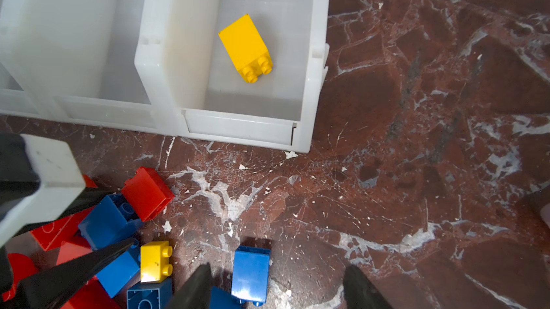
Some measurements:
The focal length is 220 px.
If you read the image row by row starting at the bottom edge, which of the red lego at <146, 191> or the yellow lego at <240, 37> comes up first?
the red lego
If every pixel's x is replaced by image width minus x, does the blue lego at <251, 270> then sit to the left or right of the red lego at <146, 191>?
left
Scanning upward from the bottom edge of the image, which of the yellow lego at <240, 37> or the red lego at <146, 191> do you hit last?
the yellow lego
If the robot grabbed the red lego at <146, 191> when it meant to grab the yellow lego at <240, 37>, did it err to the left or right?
left
